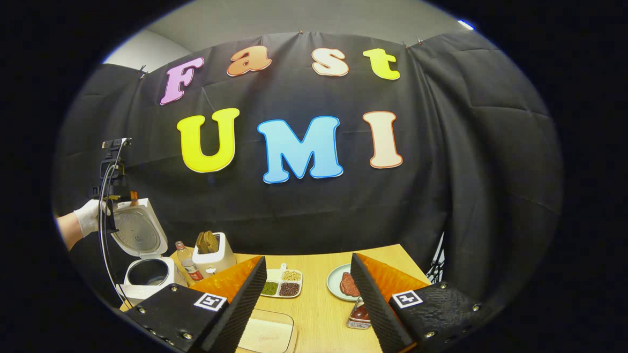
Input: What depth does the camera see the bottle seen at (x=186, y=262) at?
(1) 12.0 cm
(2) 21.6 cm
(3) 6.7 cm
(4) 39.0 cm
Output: 4
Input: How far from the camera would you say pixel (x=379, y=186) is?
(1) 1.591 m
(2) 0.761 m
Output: 2
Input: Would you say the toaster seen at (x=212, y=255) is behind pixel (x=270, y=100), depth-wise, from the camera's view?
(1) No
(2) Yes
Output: 1
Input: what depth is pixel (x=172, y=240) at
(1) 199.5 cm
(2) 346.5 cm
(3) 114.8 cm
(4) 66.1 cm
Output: 4
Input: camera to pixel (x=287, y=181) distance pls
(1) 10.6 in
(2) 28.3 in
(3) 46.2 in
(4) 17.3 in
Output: 2
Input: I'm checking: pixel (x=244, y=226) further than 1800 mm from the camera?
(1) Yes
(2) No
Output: 2
